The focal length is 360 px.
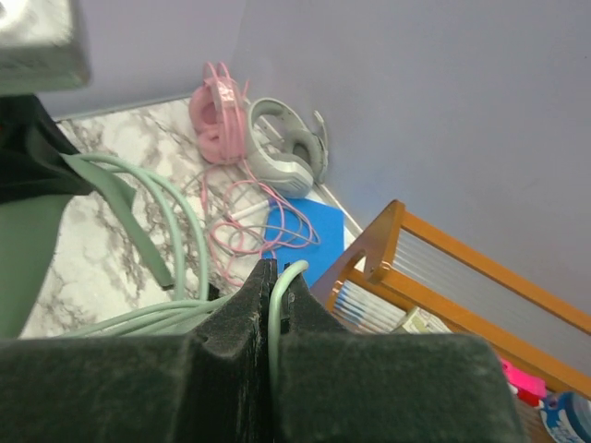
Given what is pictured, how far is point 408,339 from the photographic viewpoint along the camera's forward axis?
0.033 meters

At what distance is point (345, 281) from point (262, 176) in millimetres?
301

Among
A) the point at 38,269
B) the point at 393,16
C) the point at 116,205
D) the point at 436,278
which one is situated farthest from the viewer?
the point at 393,16

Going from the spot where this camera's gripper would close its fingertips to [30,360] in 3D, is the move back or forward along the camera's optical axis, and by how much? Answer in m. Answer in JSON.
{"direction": "back", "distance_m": 0.117}

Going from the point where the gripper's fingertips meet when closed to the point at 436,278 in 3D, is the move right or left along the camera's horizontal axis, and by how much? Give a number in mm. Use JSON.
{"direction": "right", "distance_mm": 153}

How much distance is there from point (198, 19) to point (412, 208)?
575 millimetres

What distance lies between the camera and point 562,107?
17.17 inches

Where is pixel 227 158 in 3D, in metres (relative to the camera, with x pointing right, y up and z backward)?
(-0.129, 0.121, -0.662)

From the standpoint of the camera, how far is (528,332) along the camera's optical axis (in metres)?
0.407

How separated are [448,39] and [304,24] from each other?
29.8cm

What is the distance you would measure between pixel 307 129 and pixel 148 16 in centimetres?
36.6

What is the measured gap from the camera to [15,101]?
0.159m

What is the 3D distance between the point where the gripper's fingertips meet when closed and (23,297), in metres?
0.218

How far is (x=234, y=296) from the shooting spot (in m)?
0.104

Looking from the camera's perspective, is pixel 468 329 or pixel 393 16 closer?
pixel 468 329

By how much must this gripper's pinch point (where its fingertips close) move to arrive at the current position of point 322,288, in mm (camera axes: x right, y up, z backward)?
(40, -70, -359)

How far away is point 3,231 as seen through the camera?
23.0 centimetres

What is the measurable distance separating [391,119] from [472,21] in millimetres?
188

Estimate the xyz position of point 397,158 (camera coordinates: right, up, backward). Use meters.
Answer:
(0.177, 0.118, -0.646)

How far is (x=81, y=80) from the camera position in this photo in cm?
13.9

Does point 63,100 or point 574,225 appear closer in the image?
point 574,225

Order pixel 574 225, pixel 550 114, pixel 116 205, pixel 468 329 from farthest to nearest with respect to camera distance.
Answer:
pixel 574 225 > pixel 550 114 > pixel 468 329 > pixel 116 205

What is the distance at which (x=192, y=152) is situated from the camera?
73.0cm

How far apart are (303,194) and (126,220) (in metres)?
0.522

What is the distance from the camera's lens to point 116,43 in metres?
0.664

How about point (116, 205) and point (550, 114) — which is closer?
point (116, 205)

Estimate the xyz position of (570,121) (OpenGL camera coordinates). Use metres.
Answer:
(0.332, 0.126, -0.437)
